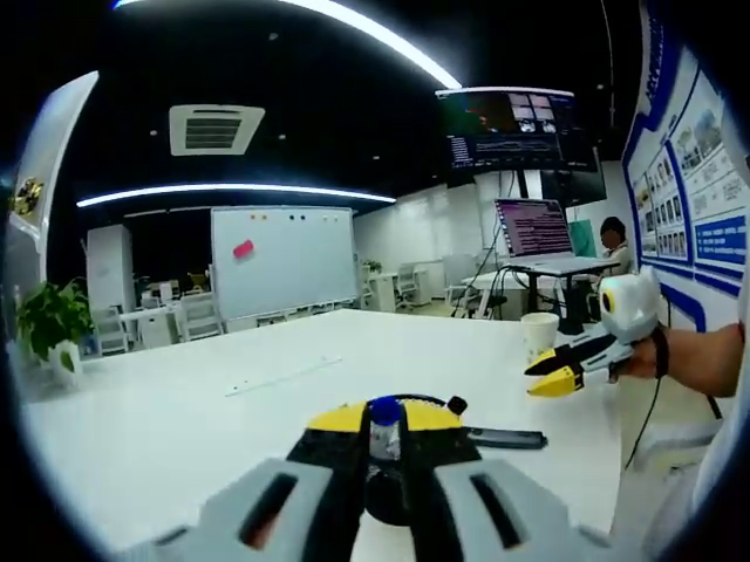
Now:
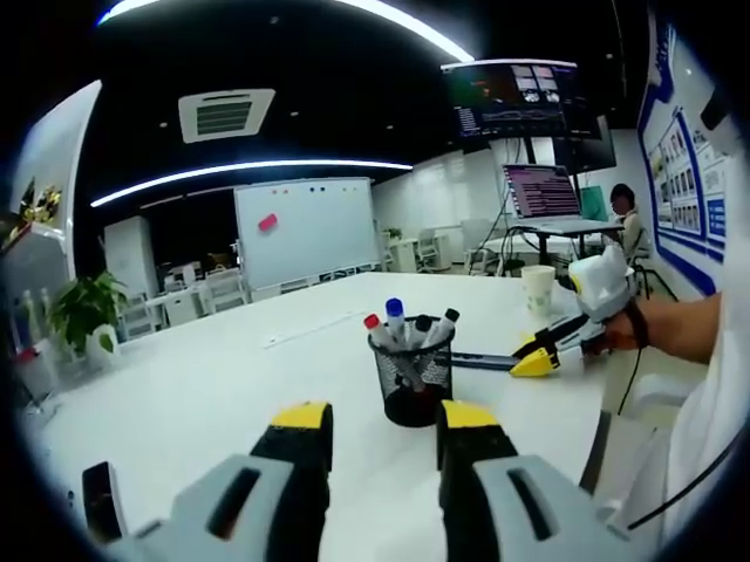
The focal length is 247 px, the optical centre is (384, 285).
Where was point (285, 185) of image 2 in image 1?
[264, 210]
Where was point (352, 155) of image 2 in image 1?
[336, 184]
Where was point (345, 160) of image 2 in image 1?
[328, 189]
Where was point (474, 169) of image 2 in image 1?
[457, 203]
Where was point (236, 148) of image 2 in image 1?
[221, 166]
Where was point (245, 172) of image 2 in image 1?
[228, 193]
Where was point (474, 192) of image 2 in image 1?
[456, 227]
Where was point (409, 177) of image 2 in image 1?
[391, 210]
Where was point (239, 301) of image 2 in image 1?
[214, 327]
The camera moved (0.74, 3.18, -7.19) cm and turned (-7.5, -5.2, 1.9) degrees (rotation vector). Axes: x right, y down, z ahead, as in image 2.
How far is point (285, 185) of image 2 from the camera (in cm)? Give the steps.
Match in image 1: (264, 210)
Lens distortion: too large to triangulate
Estimated depth ≈ 126.8 cm
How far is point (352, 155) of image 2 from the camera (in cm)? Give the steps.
Match in image 1: (336, 184)
Lens distortion: too large to triangulate
Estimated depth ≈ 449.6 cm
